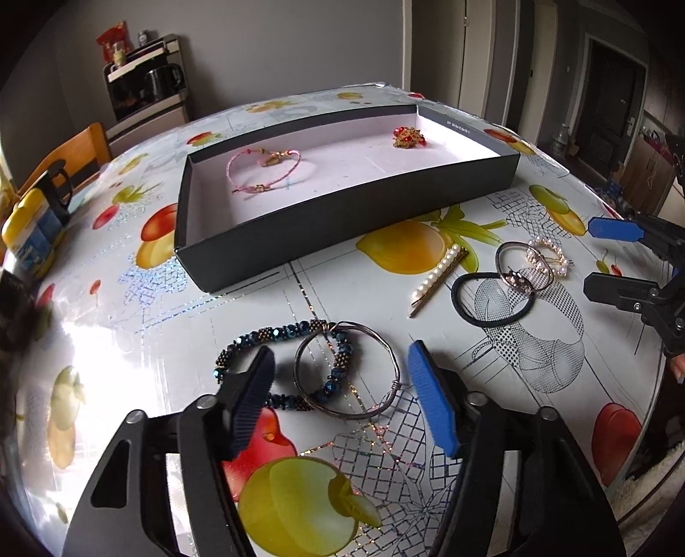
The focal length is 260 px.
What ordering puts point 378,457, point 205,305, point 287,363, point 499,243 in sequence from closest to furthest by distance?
point 378,457, point 287,363, point 205,305, point 499,243

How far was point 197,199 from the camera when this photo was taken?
0.21m

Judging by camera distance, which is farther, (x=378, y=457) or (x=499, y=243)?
(x=499, y=243)

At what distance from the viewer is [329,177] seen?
0.751ft

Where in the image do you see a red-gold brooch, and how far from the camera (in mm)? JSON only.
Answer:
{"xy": [409, 137], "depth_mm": 266}

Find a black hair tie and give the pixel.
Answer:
(492, 300)

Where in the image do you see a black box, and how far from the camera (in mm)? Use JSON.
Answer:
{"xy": [342, 223], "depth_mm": 164}

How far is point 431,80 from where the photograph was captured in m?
1.62

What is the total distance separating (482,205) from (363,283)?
0.14m

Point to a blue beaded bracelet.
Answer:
(281, 335)

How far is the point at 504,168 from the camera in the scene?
0.636 ft

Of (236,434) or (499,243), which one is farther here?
(499,243)

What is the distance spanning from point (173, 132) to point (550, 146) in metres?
3.90

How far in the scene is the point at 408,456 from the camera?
0.09m

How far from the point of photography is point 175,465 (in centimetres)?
8.8

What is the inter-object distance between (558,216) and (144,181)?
531 mm

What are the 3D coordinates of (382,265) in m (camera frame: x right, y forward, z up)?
(0.024, 0.163, 0.011)

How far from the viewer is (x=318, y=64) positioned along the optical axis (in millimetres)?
1069

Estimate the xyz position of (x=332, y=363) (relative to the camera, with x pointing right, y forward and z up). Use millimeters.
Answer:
(-5, 125, -39)

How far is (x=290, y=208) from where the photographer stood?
138 mm

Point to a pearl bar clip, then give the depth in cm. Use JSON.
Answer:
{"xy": [439, 274], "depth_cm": 15.2}

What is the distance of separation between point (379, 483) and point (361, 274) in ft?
0.38

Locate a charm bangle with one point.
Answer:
(522, 265)
